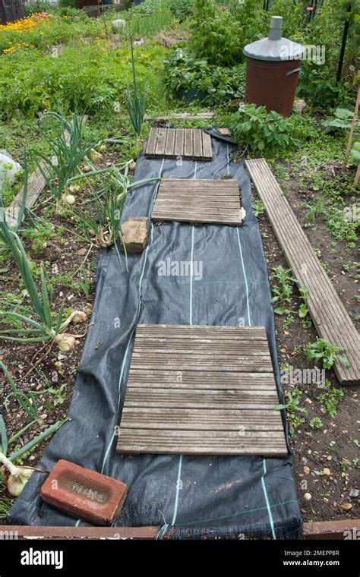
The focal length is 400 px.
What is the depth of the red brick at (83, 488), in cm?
172.5
